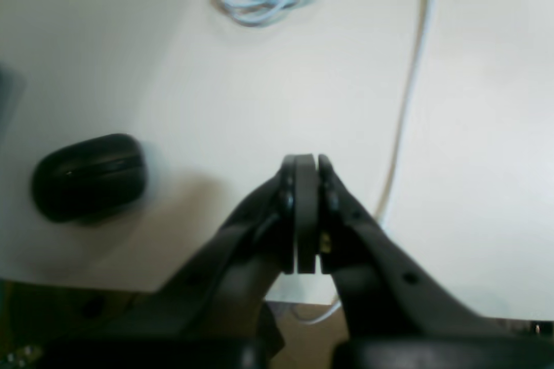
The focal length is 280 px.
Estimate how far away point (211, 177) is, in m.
0.24
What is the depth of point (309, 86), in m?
0.22
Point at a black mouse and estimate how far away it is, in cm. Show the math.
Position in the image: (89, 176)
Edges: (33, 198), (145, 164)
Size in pixels = sqrt((145 - 33)^2 + (198 - 164)^2) = 117 px
Physical size: about 10.2 cm
Distance from the camera = focal length * physical size / size in pixels = 280 * 10.2 / 117 = 24.4 cm
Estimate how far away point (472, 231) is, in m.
0.18
